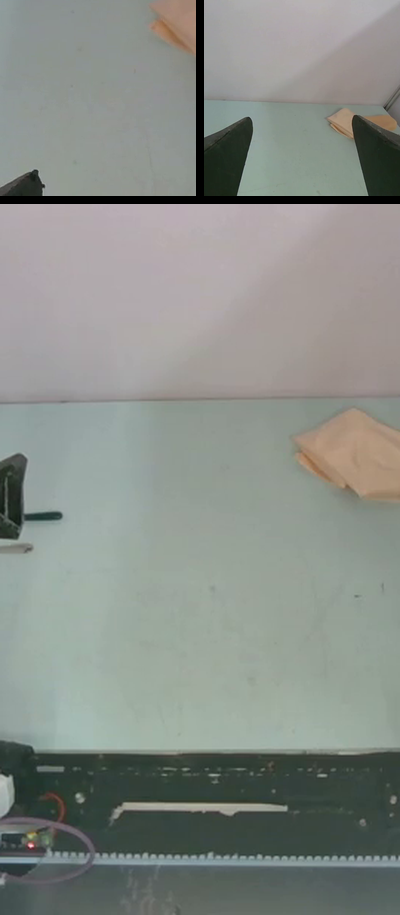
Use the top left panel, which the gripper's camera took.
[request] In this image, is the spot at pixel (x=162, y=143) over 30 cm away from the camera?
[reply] Yes
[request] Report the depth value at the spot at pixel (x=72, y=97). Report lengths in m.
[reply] 0.671 m
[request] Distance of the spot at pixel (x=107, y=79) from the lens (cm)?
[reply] 66.3 cm
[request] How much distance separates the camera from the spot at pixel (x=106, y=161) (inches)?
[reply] 23.0 in
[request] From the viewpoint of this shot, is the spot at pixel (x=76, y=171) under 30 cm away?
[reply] No
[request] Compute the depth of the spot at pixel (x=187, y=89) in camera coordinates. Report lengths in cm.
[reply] 59.4 cm
